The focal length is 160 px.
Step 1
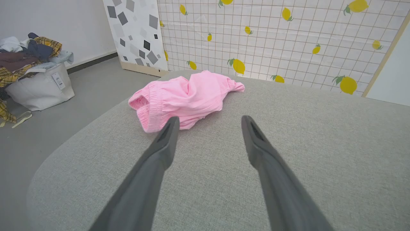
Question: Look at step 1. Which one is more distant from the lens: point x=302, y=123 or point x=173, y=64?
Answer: point x=173, y=64

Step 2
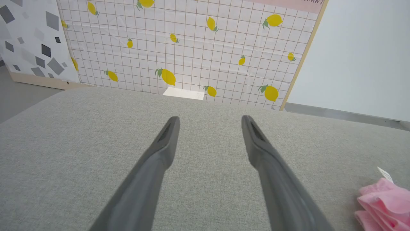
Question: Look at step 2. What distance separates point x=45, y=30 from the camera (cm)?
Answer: 74.3

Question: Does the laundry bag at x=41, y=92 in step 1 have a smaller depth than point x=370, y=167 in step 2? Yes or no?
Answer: No

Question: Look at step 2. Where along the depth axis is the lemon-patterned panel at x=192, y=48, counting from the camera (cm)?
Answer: 73.4

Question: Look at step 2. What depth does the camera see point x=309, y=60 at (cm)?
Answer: 85.4

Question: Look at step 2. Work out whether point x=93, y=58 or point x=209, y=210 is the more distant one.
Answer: point x=93, y=58

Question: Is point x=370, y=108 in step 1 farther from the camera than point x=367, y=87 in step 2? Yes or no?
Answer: No

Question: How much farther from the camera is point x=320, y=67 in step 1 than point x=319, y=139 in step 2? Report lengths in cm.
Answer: 44.0

